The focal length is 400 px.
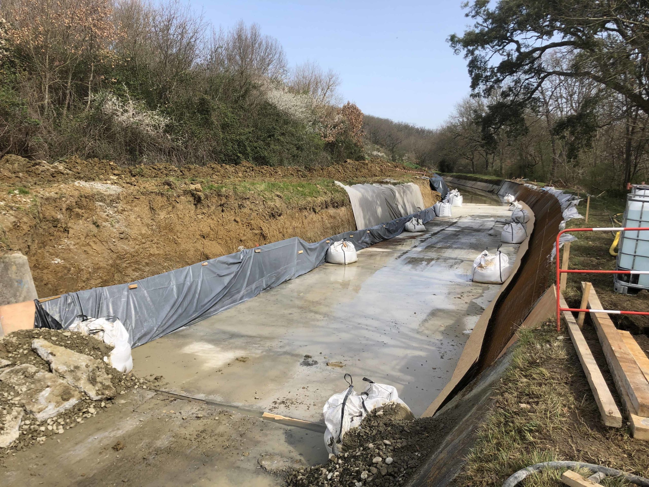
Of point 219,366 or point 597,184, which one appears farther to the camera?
point 597,184

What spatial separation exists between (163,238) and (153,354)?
3.22 m

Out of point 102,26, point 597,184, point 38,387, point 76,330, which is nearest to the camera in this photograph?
point 38,387

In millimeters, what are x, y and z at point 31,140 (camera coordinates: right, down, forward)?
(-7107, -2486, 9719)

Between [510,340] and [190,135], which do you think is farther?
[190,135]

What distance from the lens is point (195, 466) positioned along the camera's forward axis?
4000 mm

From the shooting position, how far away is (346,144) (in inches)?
1256

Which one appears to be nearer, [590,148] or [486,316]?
[486,316]

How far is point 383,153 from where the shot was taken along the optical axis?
53.7 m

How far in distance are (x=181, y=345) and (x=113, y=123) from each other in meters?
8.89

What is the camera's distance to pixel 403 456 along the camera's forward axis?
10.8ft

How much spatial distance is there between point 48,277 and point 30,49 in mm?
8612

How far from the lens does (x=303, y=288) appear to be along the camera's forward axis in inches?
403

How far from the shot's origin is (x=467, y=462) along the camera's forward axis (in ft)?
8.12

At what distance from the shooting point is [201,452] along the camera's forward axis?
4199 millimetres

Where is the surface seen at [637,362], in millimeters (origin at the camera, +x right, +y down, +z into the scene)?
(2559, 968, 3275)

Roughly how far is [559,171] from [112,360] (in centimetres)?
3584

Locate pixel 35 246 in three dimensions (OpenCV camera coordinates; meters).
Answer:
(-4.92, 0.05, 6.83)

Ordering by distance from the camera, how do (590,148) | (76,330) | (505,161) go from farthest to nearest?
(505,161) > (590,148) > (76,330)

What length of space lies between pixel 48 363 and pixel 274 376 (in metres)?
2.86

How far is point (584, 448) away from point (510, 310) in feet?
17.5

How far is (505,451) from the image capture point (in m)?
2.47

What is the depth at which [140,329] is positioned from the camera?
22.6 ft
